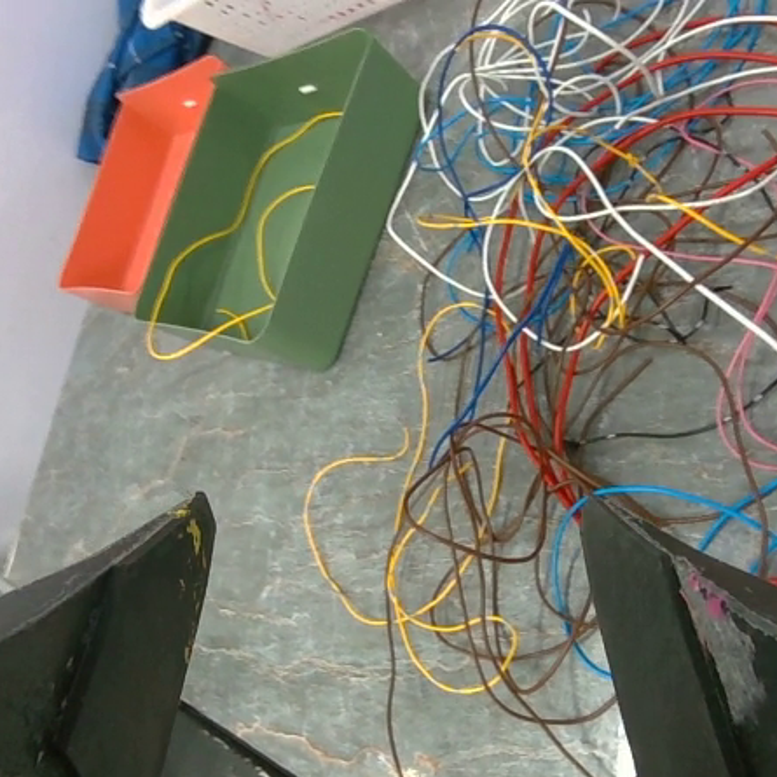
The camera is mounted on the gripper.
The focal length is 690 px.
To line up with the green tray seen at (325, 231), the gripper must shift left.
The approach depth from the fingertips to the green tray is about 27 centimetres.
